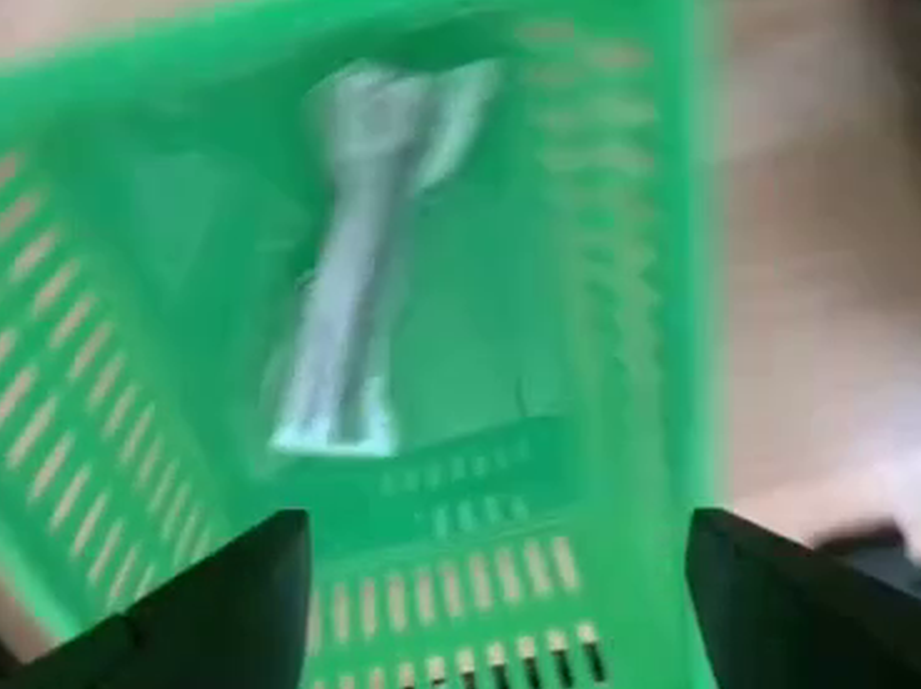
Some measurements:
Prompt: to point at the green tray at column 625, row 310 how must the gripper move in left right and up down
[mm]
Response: Right 23 mm / up 23 mm

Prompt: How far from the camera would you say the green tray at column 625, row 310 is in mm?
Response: 132 mm

